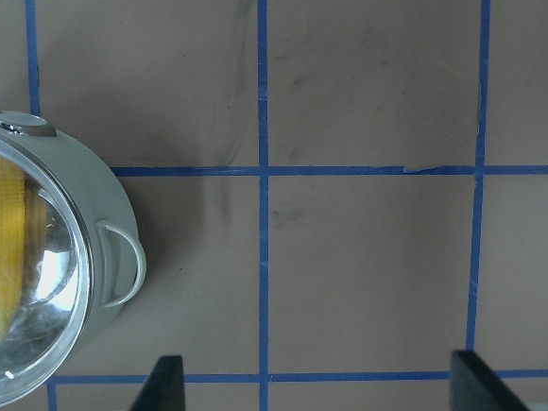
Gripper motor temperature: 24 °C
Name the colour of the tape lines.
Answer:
Blue
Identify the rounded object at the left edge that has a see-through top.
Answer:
It looks like a cooking pot with a clear lid.
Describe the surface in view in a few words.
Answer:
Flat grey-brown surface with a taped grid
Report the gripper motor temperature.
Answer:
The gripper motor temperature is 24 °C.
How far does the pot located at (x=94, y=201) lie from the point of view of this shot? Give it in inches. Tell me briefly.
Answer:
The distance between the lens and the pot located at (x=94, y=201) is 14.9 inches.
